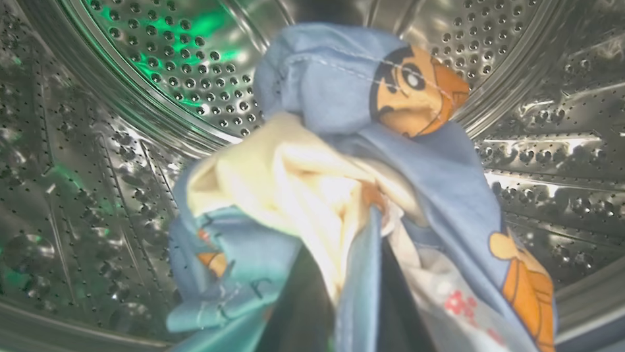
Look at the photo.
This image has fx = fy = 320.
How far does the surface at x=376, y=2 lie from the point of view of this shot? About 11.9 inches.
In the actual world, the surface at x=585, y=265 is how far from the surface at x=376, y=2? About 11.2 inches.
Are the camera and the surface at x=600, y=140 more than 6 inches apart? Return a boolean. True
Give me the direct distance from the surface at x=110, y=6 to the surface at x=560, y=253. About 17.3 inches.
